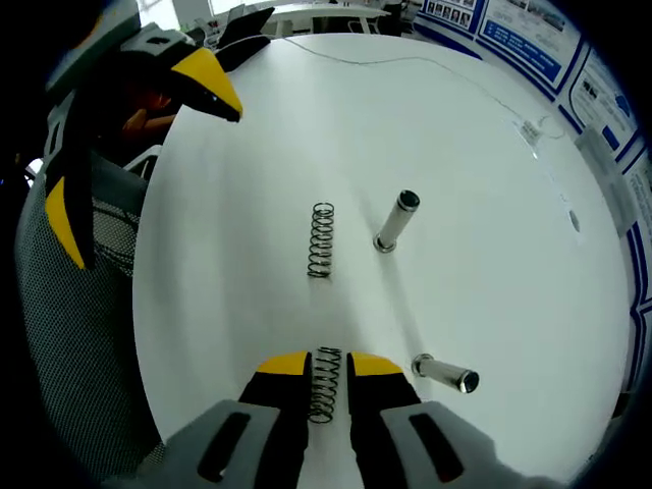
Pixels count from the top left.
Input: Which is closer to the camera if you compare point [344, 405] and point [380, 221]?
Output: point [344, 405]
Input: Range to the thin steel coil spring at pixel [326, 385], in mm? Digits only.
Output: 119
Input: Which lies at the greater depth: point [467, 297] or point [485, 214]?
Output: point [485, 214]
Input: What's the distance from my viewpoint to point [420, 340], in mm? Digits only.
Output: 128
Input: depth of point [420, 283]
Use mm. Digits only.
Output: 142
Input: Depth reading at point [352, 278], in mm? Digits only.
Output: 143
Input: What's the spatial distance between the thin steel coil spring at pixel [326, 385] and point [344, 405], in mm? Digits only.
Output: 20
